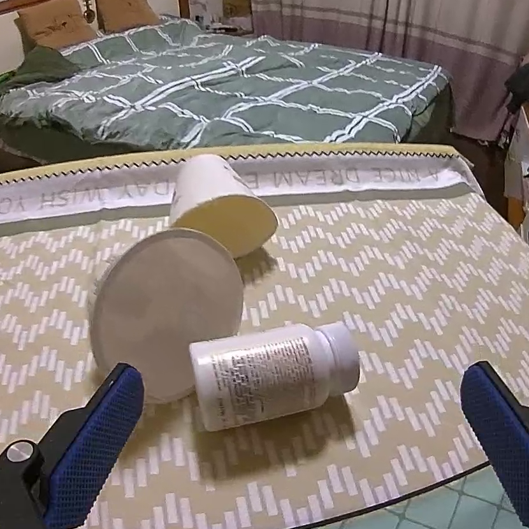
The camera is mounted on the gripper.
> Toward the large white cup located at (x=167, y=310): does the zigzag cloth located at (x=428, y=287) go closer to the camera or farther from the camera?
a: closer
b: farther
a
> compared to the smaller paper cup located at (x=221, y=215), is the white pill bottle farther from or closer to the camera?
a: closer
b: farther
a
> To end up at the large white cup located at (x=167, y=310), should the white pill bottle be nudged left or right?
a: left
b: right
a
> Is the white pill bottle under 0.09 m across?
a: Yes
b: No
a
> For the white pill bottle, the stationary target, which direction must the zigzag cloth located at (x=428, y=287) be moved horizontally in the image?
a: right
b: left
b
